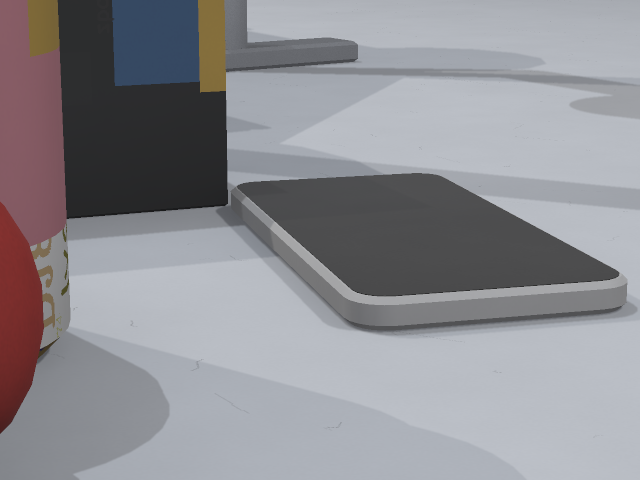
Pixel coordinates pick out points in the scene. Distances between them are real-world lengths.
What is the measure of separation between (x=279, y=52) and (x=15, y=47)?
0.554 metres

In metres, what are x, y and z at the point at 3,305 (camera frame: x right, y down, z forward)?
(-0.051, 0.010, 0.247)

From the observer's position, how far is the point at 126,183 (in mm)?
480

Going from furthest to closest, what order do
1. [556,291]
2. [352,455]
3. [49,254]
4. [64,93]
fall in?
1. [64,93]
2. [556,291]
3. [49,254]
4. [352,455]

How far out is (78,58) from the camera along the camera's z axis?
466mm

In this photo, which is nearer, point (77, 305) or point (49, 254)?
point (49, 254)

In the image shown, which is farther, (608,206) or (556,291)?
(608,206)

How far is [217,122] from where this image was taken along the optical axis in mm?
487

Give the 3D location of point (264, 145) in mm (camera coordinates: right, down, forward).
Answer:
(-22, -37, 607)

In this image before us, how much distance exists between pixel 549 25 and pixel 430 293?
77.7 cm

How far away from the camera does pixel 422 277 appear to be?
1.219ft

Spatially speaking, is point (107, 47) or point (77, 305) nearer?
point (77, 305)

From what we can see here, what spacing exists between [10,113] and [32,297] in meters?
0.063

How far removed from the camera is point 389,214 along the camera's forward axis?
1.450 ft

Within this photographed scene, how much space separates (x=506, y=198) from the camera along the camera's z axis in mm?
505

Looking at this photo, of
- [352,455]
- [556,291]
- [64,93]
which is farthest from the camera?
[64,93]

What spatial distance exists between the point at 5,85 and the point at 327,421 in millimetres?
91

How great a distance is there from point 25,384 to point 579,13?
3.272 feet

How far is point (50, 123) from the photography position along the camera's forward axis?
321 millimetres

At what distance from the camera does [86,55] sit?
467mm

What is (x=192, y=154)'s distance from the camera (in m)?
0.486

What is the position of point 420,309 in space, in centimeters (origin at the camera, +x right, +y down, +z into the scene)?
(2.3, 1.6, 35.6)

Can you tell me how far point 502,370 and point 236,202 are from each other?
16.5 cm
